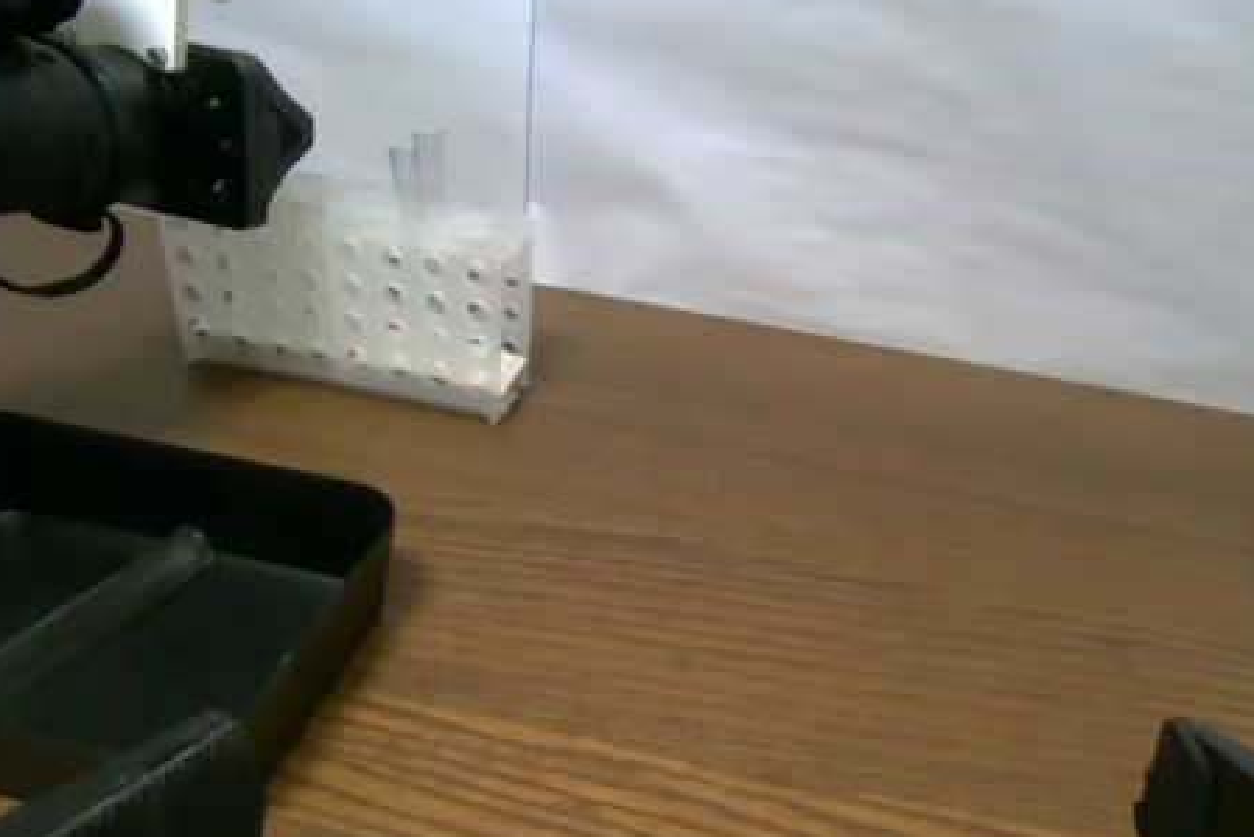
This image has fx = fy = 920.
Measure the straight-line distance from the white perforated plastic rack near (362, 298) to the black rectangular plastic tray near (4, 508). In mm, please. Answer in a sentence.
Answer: The Euclidean distance from the white perforated plastic rack near (362, 298) to the black rectangular plastic tray near (4, 508) measures 181 millimetres.
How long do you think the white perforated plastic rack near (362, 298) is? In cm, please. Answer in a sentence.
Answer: The overall length of the white perforated plastic rack near (362, 298) works out to 18.9 centimetres.
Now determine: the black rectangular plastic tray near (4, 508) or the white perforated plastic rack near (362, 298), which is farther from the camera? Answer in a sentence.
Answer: Out of the black rectangular plastic tray near (4, 508) and the white perforated plastic rack near (362, 298), the one further from the camera is the white perforated plastic rack.
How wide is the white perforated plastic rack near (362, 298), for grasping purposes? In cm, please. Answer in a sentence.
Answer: Side to side, the width of the white perforated plastic rack near (362, 298) is about 10.3 centimetres.
